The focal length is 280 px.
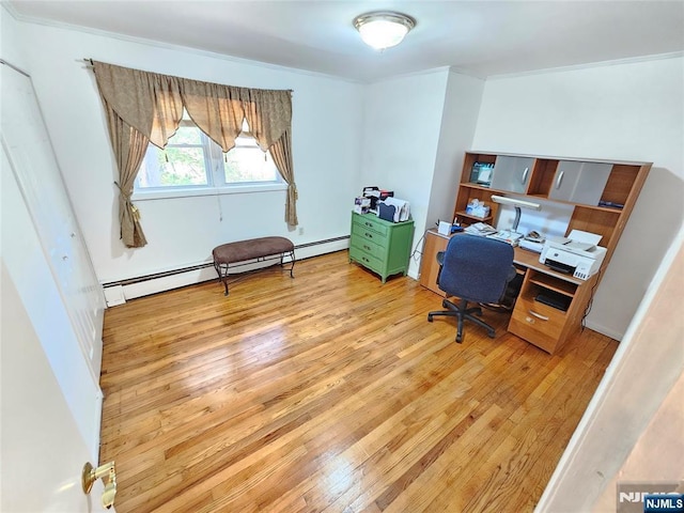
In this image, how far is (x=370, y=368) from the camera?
86.2 inches

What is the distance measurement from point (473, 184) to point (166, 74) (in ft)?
10.6

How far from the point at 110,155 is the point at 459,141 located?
11.5 ft

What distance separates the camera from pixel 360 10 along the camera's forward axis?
1.68 metres

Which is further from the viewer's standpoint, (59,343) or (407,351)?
(407,351)

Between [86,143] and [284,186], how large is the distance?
1.88 metres

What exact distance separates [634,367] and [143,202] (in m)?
3.42

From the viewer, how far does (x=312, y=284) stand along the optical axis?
11.2 feet

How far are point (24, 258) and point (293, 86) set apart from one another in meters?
3.12

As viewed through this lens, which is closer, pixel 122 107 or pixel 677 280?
pixel 677 280

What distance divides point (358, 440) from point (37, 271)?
173 centimetres

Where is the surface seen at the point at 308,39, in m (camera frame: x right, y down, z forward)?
(-0.26, -1.71, 2.22)

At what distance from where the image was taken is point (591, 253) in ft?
7.00

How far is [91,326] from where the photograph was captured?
2053 mm

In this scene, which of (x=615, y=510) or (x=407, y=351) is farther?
(x=407, y=351)

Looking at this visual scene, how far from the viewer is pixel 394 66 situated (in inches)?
114

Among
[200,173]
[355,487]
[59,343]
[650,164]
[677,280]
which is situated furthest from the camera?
[200,173]

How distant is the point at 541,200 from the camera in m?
2.81

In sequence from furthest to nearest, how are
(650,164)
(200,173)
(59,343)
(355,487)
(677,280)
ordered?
(200,173), (650,164), (355,487), (59,343), (677,280)

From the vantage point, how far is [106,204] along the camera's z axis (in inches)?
103

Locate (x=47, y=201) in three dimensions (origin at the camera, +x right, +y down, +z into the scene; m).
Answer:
(-1.81, -0.34, 1.73)

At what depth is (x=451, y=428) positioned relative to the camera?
1.76m

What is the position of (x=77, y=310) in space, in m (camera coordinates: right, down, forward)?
(-1.64, 0.33, 1.75)
